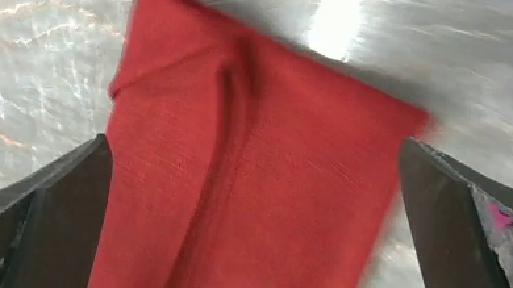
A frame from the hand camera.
Is the napkin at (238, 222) inside 210 millimetres of the manipulator's finger tips? True or false?
=> true
